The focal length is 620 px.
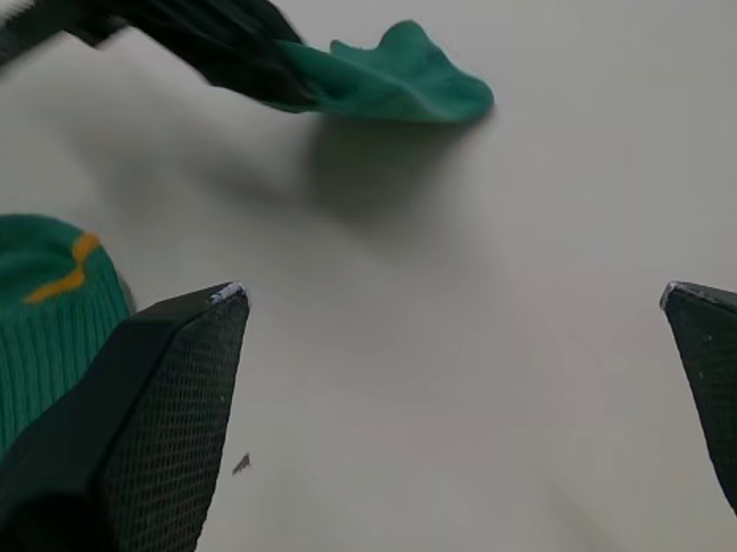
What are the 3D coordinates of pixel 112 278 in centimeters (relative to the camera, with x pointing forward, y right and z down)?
(23.2, -9.3, 0.1)

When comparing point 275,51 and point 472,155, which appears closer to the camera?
point 275,51

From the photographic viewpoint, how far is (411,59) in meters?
0.346

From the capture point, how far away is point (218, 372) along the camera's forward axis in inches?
3.55

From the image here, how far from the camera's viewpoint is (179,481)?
0.075 m

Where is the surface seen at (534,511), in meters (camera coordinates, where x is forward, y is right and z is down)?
(0.180, 0.048, 0.068)

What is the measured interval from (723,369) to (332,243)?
0.633ft

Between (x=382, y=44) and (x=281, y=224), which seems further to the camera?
(x=382, y=44)

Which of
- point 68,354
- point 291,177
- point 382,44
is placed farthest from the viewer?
point 382,44

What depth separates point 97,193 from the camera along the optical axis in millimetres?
268

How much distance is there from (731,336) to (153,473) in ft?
0.240

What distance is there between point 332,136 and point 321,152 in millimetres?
14

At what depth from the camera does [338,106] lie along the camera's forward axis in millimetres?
251

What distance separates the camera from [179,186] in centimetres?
27.5

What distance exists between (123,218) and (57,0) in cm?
8.6

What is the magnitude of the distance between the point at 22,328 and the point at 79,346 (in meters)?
0.021

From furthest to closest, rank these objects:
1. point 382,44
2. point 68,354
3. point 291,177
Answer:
point 382,44, point 291,177, point 68,354

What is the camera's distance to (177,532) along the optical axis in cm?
7.5

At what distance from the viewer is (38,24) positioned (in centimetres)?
22.1

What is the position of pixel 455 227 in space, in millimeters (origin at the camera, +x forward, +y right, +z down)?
(278, 40, -22)

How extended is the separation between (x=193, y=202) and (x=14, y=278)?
7.3 cm

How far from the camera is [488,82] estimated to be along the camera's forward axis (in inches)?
14.81

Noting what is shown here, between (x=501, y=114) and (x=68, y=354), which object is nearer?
(x=68, y=354)
